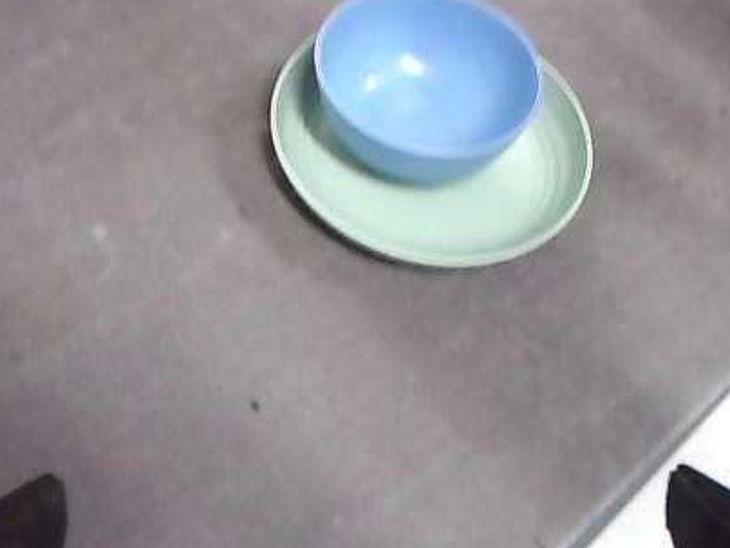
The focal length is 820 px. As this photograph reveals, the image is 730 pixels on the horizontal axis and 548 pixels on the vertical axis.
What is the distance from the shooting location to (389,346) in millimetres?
445

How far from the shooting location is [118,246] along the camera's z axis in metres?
0.456

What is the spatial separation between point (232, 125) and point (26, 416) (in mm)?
215

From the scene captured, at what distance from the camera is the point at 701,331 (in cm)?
47.8

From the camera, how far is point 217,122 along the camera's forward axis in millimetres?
515

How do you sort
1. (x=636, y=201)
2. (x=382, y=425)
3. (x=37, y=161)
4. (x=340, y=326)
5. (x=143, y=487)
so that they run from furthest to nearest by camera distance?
(x=636, y=201), (x=37, y=161), (x=340, y=326), (x=382, y=425), (x=143, y=487)

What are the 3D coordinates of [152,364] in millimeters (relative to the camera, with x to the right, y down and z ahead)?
(-109, 47, 421)

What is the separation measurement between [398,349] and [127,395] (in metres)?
0.143

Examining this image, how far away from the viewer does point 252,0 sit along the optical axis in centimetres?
57.8

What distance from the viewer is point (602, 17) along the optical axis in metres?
0.619

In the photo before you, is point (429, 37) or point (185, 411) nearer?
point (185, 411)

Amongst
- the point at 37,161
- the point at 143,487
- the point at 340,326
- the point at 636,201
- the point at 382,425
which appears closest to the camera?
the point at 143,487

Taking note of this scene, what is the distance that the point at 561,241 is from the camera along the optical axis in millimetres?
501

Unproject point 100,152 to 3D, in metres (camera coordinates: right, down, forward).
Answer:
(-0.156, -0.072, 0.489)

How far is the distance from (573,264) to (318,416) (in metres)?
0.184

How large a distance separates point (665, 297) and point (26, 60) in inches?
16.50

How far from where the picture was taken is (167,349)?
0.426 metres

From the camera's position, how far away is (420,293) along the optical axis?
0.466 metres

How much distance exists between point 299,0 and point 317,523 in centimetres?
36.8

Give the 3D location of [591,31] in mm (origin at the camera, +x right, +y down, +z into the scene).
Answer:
(167, -178, 609)

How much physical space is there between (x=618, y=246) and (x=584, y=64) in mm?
157

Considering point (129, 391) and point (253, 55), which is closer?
point (129, 391)

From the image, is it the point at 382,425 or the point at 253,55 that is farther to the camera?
the point at 253,55
